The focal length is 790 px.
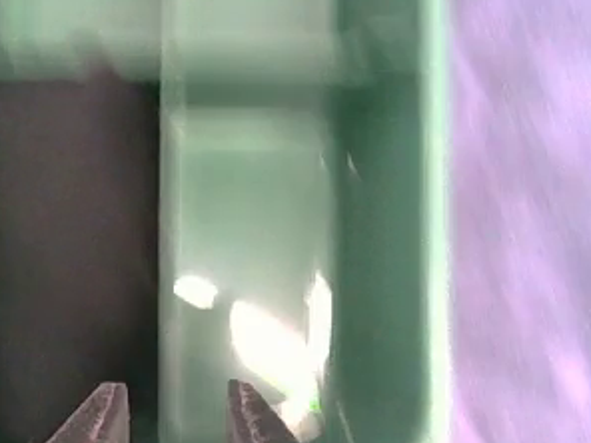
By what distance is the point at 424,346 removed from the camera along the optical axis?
18.7 centimetres

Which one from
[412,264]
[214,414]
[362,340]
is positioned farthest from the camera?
[214,414]

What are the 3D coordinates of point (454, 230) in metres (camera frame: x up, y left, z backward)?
(-0.004, -0.050, -0.264)

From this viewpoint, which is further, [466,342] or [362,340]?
[466,342]

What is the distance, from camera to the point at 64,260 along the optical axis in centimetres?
20.0

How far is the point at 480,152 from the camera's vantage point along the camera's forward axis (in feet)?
0.88

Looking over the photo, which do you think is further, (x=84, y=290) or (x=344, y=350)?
(x=344, y=350)

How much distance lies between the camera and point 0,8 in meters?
0.26

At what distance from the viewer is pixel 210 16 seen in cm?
27.1

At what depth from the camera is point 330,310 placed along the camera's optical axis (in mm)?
260

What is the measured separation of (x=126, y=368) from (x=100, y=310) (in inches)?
0.69

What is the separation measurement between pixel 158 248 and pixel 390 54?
7.8cm

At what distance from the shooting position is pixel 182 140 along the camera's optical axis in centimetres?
26.5

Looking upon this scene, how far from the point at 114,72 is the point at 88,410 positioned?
10.5 cm

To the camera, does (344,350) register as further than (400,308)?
Yes

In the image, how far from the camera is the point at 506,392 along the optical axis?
10.23 inches

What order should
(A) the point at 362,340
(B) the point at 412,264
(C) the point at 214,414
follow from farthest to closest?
1. (C) the point at 214,414
2. (A) the point at 362,340
3. (B) the point at 412,264

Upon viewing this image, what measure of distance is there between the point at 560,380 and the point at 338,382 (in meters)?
0.07

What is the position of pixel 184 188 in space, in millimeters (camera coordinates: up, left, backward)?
(11, 37, -264)

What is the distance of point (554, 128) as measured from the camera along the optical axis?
0.27 metres

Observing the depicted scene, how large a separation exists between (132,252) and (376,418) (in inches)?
3.16

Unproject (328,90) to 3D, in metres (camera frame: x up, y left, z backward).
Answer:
(0.042, -0.010, -0.264)
